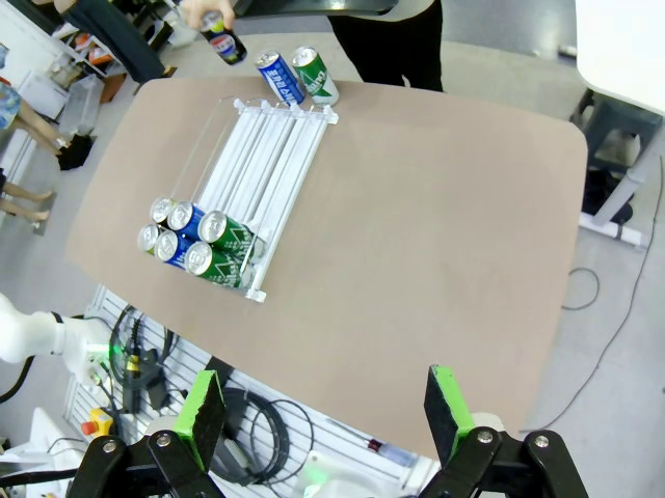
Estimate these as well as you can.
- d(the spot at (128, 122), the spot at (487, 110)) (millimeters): 960
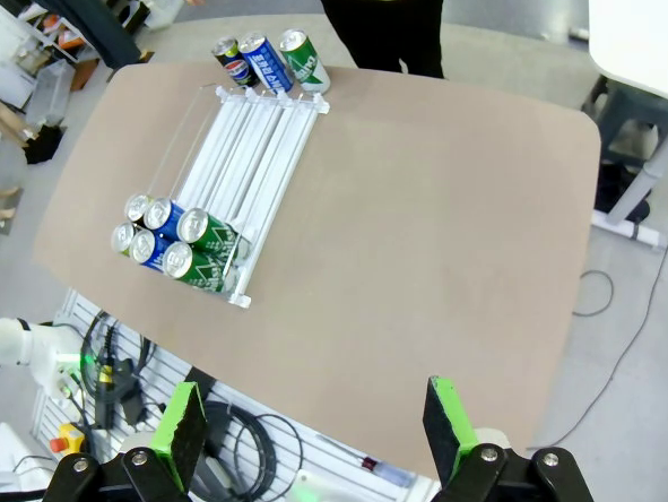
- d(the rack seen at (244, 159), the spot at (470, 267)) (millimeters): 430
